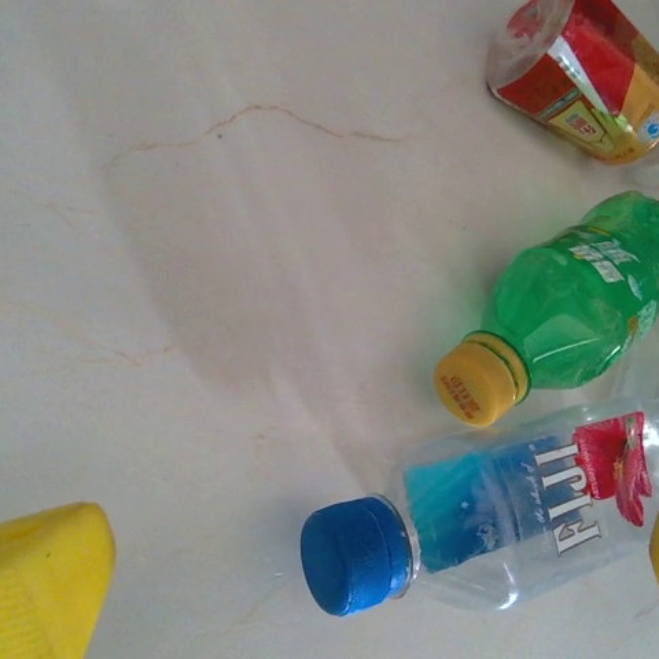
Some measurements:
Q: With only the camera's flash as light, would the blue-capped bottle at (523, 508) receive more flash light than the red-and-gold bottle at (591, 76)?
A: yes
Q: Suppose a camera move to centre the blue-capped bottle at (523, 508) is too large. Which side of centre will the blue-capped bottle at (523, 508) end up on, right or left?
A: left
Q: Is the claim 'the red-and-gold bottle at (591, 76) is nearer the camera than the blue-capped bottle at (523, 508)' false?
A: yes
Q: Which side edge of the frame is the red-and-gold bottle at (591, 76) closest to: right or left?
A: right
